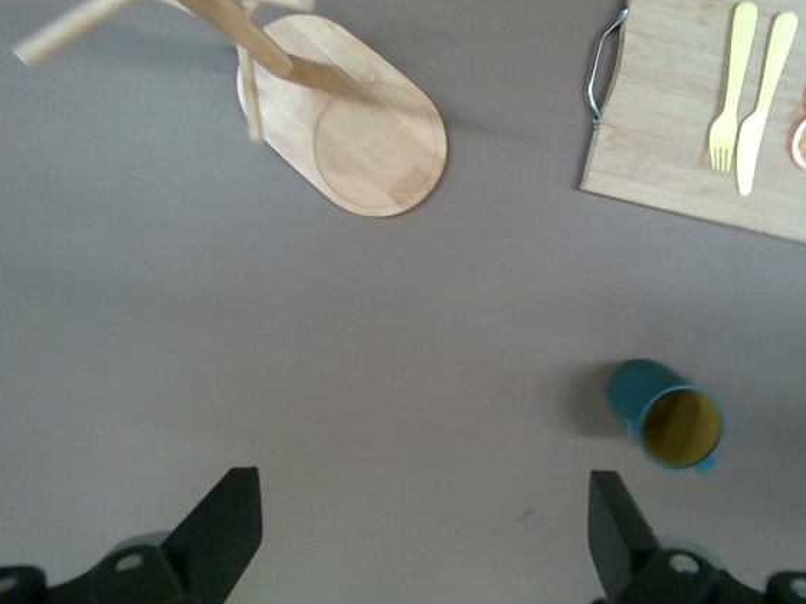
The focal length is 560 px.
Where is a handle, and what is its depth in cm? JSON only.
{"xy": [747, 12], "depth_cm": 52.7}
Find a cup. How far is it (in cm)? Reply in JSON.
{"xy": [674, 442], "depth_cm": 55.0}
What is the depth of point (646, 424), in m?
0.59
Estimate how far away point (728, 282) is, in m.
0.59
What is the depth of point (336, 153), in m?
0.54
